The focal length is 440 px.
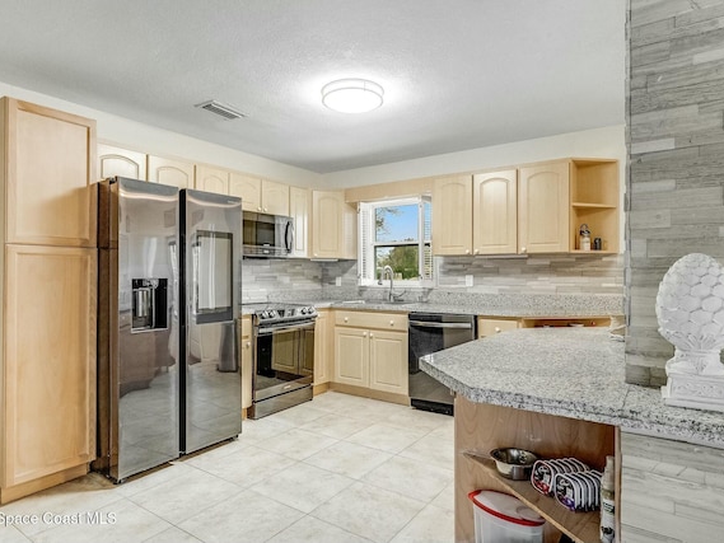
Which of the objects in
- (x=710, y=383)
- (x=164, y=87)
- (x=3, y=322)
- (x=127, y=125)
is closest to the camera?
(x=710, y=383)

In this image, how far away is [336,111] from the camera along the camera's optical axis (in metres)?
3.30

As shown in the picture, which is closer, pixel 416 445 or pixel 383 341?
pixel 416 445

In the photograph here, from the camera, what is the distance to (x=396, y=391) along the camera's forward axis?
415 cm

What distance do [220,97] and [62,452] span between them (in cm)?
248

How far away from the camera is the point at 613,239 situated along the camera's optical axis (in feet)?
12.4

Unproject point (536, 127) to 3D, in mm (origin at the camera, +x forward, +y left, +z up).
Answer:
(3781, -1486, 1228)

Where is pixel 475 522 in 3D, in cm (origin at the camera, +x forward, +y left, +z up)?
(151, -39, -86)

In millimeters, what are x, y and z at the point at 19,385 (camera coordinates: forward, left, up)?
(2340, 1865, -624)

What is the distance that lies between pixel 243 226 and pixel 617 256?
328 centimetres

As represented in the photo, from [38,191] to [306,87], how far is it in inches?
67.7

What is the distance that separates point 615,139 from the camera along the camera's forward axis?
376 centimetres

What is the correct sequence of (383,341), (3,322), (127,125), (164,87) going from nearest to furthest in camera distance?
(3,322) → (164,87) → (127,125) → (383,341)

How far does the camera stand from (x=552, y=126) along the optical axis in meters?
3.75

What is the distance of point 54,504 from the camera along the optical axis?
2349 millimetres

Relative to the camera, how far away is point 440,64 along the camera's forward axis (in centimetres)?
262

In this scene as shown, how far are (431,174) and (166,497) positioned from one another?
3.69m

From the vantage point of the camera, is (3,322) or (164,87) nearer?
(3,322)

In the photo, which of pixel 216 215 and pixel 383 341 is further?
pixel 383 341

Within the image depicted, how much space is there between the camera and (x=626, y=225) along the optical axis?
4.06 feet

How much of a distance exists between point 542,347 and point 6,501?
288 centimetres

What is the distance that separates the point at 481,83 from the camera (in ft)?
9.50

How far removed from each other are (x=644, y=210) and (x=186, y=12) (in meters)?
2.14
